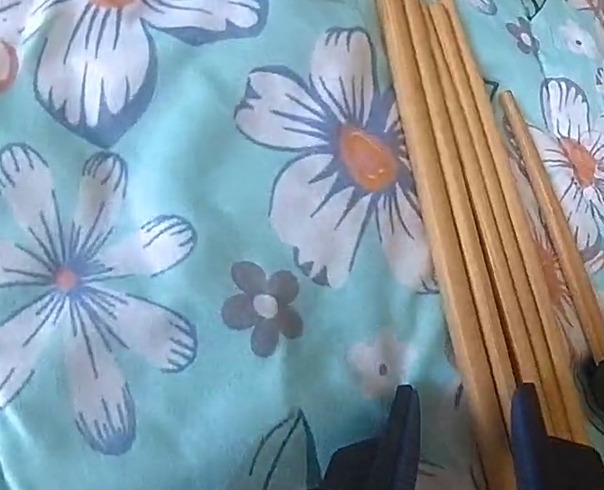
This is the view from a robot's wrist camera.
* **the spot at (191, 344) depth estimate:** 98 millimeters.
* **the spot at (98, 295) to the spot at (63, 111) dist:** 35 millimeters.
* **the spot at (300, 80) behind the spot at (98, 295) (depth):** 31 millimeters.
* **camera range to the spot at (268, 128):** 118 millimeters.
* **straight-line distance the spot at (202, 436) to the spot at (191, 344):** 16 millimeters.
